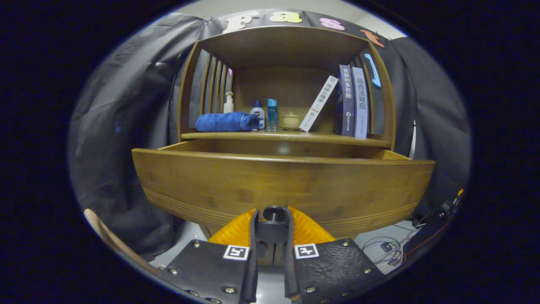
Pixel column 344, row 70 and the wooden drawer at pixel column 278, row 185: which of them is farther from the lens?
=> Pixel column 344, row 70.
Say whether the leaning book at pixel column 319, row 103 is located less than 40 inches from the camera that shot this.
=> Yes.
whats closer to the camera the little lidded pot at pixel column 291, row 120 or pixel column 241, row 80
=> The little lidded pot at pixel column 291, row 120.
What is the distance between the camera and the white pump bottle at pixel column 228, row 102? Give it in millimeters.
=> Approx. 516 millimeters.
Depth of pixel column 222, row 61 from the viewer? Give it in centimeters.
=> Approx. 42.7 centimeters.
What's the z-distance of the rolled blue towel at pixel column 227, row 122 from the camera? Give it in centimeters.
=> Approx. 33.8 centimeters.
